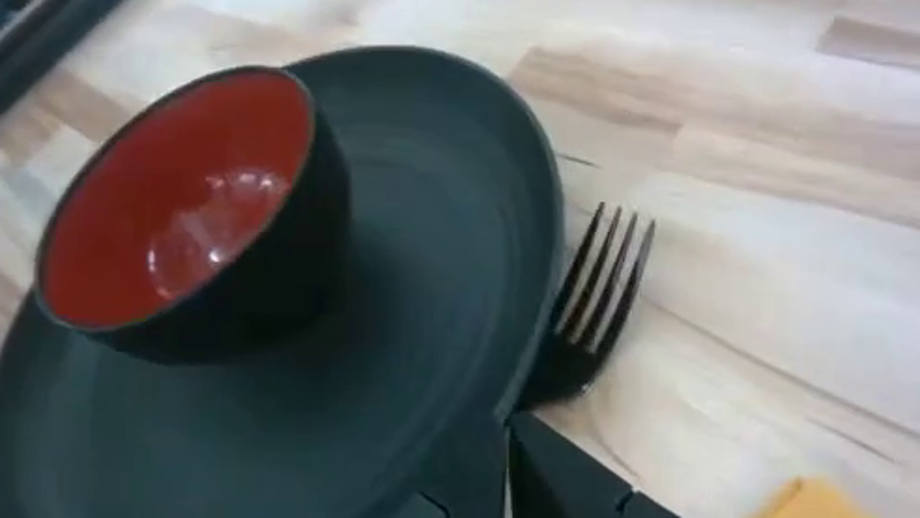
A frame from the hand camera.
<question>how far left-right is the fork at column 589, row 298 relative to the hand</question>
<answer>Right by 0.037 metres</answer>
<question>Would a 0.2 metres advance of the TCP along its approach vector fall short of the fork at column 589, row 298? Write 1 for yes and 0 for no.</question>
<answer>0</answer>
